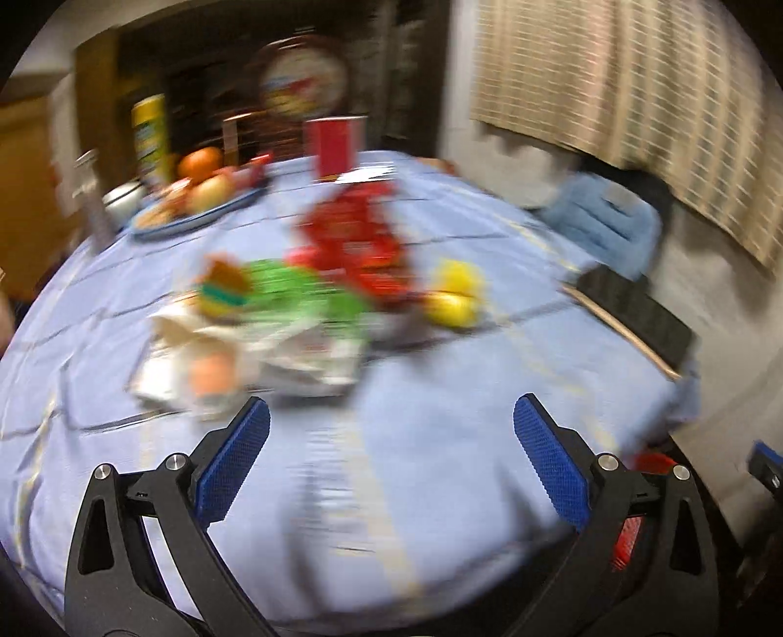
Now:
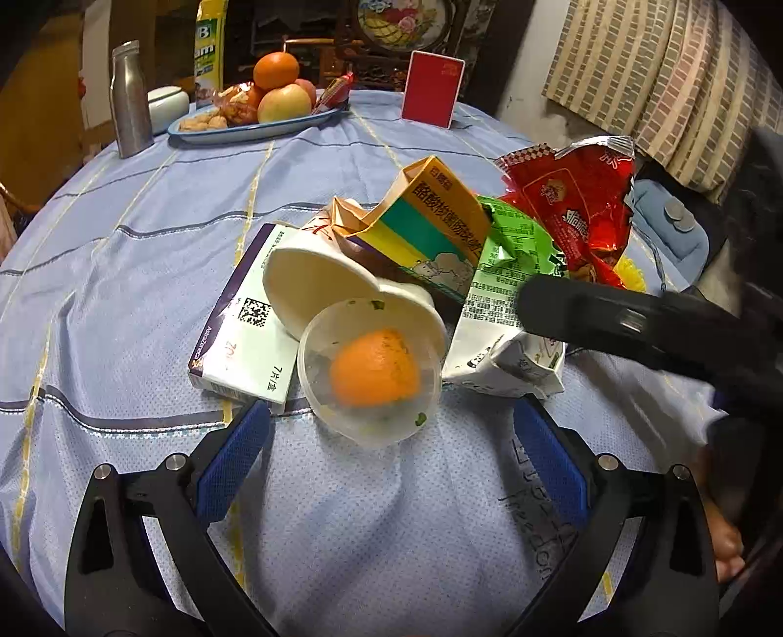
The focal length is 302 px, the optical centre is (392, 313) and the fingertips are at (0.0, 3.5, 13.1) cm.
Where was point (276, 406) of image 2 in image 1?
[172, 407]
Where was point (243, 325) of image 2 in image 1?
[157, 363]
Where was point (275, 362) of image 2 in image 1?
[170, 382]
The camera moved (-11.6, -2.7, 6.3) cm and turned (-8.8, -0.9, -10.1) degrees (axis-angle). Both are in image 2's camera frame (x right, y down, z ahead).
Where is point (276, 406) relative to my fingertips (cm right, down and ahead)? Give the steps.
Same point in image 1: (172, 407)
Lens distortion: too large to triangulate
Estimated depth ≈ 11.2 cm
Right of the camera ≈ -4.7 cm
Down from the camera ≈ 3.8 cm
Offset = (right, down, depth) - fingertips = (-4.7, 3.8, 11.2) - (0.0, 3.5, 13.1) = (-4.7, 0.3, -1.9) cm
Between the fingers? maybe
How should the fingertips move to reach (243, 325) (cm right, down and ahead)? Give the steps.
Same point in image 1: (157, 363)
Lens distortion: too large to triangulate
Estimated depth ≈ 12.0 cm
Right of the camera ≈ -6.5 cm
Down from the camera ≈ 0.5 cm
Offset = (right, down, depth) - fingertips = (-6.5, 0.5, 12.0) - (0.0, 3.5, 13.1) = (-6.5, -3.0, -1.1) cm
Between the fingers? no
